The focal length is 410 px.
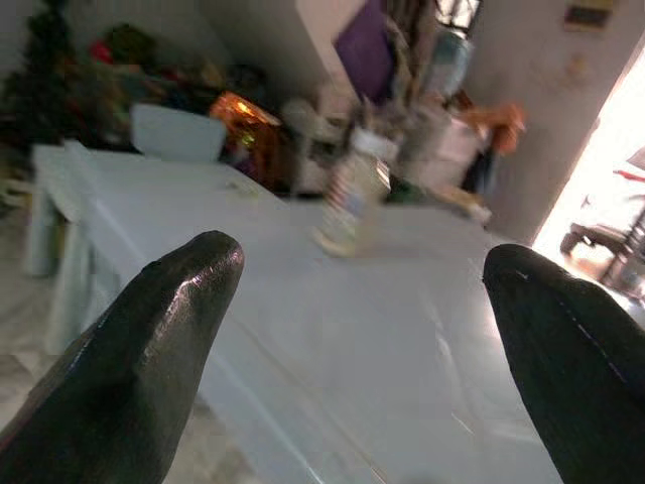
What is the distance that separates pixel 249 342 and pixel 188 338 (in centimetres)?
23.0

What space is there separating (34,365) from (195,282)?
4.294 ft

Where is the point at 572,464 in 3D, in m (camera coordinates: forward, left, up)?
(0.071, -0.043, -0.039)

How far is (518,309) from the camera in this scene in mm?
85

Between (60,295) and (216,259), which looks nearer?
(216,259)

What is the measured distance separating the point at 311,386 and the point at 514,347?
8.08 inches

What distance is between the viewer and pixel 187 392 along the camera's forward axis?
75 millimetres

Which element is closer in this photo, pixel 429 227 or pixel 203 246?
pixel 203 246

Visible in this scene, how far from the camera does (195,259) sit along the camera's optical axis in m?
0.083

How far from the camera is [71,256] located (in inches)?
41.01

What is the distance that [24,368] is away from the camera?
3.538ft

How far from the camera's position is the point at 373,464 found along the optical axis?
9.02 inches

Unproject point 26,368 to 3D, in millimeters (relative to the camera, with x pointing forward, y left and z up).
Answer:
(1079, 782, -343)

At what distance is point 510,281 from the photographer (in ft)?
0.290

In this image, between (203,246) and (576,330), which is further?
(203,246)

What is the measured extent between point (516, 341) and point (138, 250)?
32.7cm

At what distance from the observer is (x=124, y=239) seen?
0.363 meters

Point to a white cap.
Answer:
[375,144]
